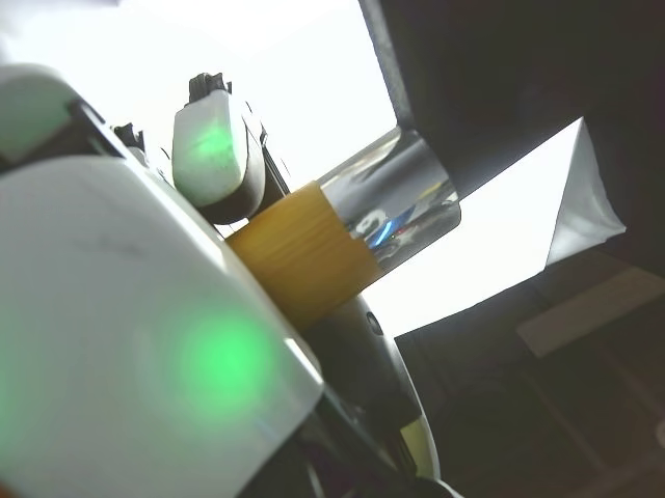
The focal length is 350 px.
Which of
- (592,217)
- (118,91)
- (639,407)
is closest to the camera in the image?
(118,91)

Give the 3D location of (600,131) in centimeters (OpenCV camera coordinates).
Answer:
(34.9, -20.4, 46.0)

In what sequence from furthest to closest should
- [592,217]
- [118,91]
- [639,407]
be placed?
[639,407] > [592,217] > [118,91]

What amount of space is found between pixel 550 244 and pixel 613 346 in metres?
1.375

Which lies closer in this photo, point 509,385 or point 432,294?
point 432,294

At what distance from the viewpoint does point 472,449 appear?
67.33 inches

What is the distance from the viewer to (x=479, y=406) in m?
1.739

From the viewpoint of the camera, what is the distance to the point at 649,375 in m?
1.514

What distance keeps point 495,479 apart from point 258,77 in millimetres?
1916

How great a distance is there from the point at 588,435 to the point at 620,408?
18.9cm

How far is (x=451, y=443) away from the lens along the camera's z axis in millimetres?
1752

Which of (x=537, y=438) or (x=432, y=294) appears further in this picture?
(x=537, y=438)

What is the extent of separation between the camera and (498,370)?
5.667 feet

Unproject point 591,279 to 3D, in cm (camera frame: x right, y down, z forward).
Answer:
(119.9, 0.3, 164.4)

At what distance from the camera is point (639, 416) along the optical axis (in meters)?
1.482

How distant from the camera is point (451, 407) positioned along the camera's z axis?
1.781m

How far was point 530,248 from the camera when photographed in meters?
0.615

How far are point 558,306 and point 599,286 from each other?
0.211 m

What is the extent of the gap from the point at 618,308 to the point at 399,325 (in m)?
1.471

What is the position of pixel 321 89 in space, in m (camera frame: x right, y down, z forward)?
(-0.024, -0.182, 0.328)

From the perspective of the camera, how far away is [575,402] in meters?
1.595
